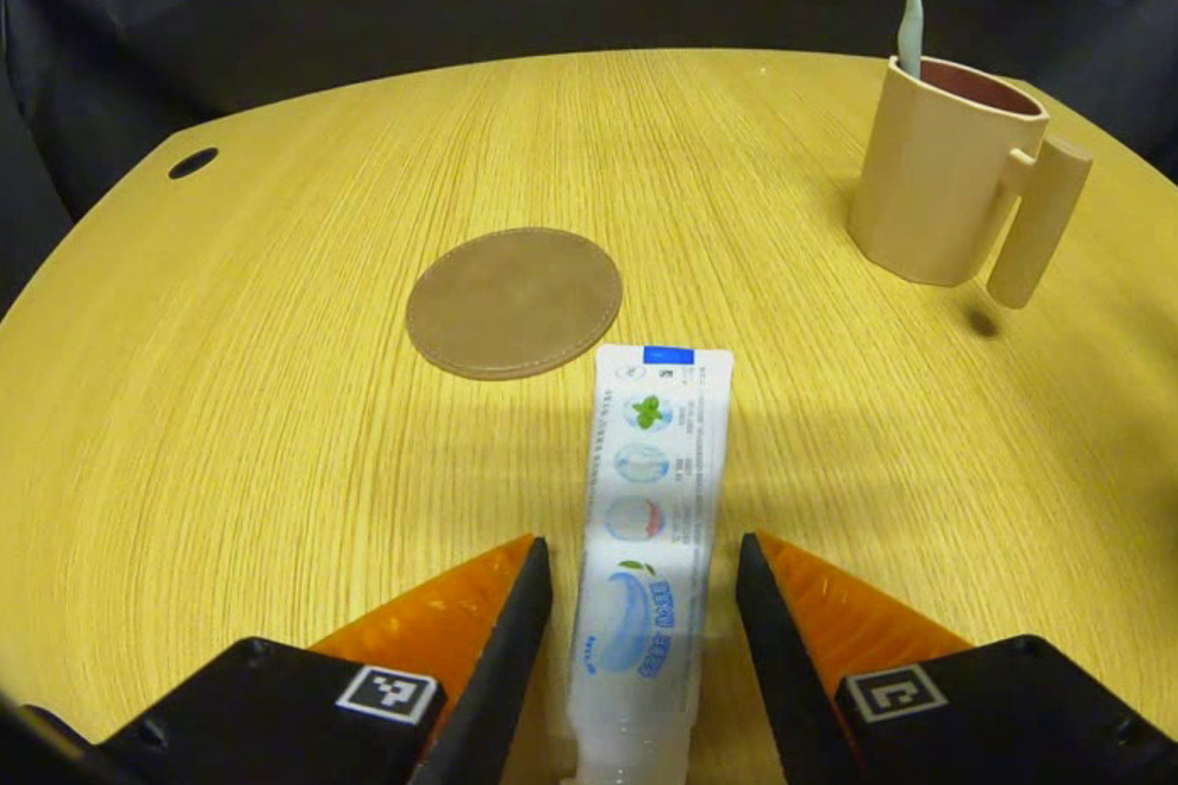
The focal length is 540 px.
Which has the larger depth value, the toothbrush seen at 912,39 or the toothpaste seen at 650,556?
the toothbrush

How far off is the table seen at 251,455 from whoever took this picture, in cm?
about 16.5 centimeters

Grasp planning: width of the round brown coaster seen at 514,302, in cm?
about 9.6 centimeters

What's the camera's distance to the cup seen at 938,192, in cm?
about 19.2 centimeters

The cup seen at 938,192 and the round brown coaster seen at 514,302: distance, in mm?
about 184 millimeters

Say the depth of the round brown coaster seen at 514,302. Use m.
about 0.224 meters

